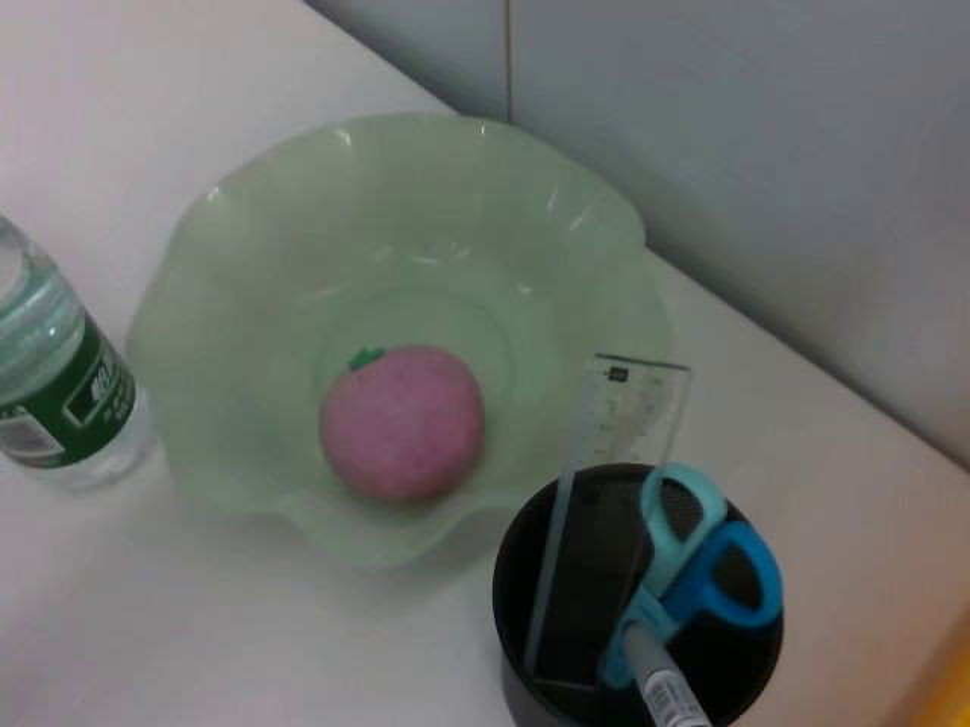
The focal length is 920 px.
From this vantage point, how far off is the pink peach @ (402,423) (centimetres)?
roughly 34.7 centimetres
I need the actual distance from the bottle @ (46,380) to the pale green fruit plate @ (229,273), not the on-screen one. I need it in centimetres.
roughly 9.9 centimetres
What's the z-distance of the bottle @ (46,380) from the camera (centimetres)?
roughly 32.9 centimetres
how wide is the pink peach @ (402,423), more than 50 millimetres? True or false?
true
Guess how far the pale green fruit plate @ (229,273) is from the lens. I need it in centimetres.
roughly 40.5 centimetres
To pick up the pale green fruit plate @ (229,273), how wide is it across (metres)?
roughly 0.216 metres
